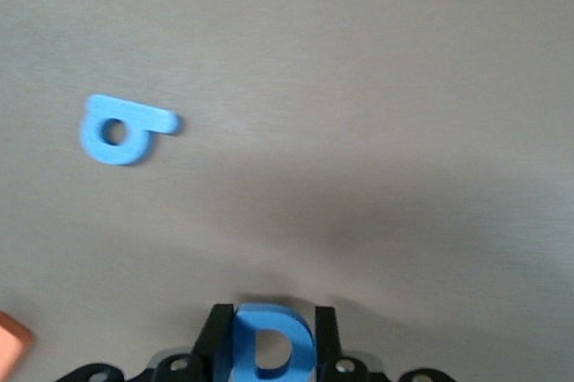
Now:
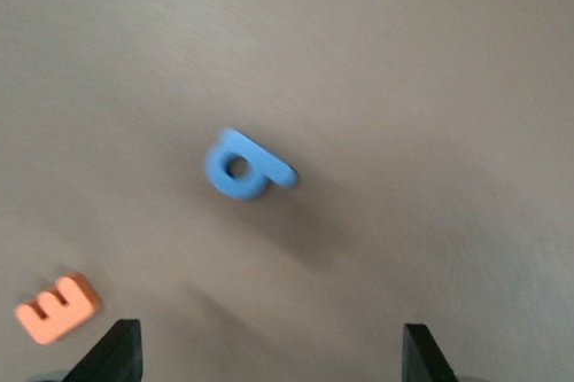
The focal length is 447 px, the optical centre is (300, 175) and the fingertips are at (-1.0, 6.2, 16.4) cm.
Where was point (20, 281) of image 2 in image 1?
out of view
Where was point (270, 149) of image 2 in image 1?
[145, 101]
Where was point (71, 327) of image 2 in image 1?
[4, 373]
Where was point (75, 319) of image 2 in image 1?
[4, 362]
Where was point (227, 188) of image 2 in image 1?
[112, 157]
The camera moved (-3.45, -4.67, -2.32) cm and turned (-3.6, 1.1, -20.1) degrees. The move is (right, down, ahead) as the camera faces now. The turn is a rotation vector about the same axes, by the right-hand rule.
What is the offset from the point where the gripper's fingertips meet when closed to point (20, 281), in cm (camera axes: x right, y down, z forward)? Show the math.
In image 1: out of view, so can't triangulate
Depth by eye ≈ 20.1 cm
Right of the camera ≈ -12.8 cm
Down from the camera ≈ 4.8 cm
From the fingertips = (right, down, depth) - fingertips = (-12.8, 4.8, 20.1) - (-1.0, 6.2, 16.4) = (-11.8, -1.4, 3.7) cm
Would closing now pinch that exact spot? no
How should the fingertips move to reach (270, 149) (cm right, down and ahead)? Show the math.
In image 1: (145, 101)
Lens distortion: small
Without the rotation = (145, 101) rotated by (3.6, -1.1, 20.1) degrees = (174, 20)
Shift in y = 20 - 149 = -129 px
Pixels from centre = 20 - 175 = -155 px
Depth = (focal length × move down - pixels from centre × move ahead) / shift = (447 × (-4.67) - (-155) × (-2.32)) / (-129) = (-2087.49 - 359.6) / (-129) = -2447.09 / (-129) = 19.0 cm
Right of the camera = (x - centre x) × depth / focal length = (270 - 300) × 19.0 / 447 = -1.3 cm
Down from the camera = (y - centre y) × depth / focal length = (149 - 175) × 19.0 / 447 = -1.1 cm
From the fingertips = (right, down, depth) - fingertips = (-1.3, -1.1, 19.0) - (-1.0, 6.2, 16.4) = (-0.3, -7.3, 2.6) cm
Would closing now pinch that exact spot? no
